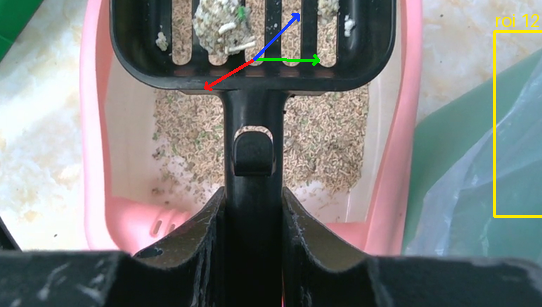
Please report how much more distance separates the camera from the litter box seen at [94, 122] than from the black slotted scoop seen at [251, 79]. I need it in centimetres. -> 11
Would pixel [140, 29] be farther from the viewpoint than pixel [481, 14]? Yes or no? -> no
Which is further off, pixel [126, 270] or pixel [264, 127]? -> pixel [264, 127]
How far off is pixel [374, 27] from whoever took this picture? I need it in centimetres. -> 12
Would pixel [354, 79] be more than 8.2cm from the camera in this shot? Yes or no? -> yes
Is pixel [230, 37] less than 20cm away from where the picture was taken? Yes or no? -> yes
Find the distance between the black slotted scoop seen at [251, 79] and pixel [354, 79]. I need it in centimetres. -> 4
